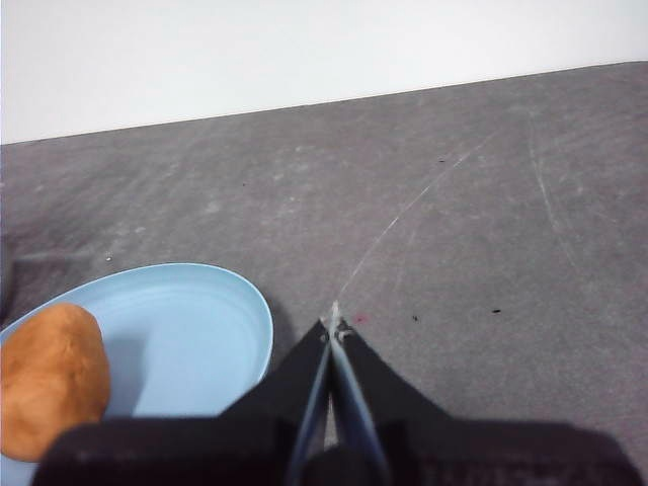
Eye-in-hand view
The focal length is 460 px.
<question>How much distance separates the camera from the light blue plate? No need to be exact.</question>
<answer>31 centimeters</answer>
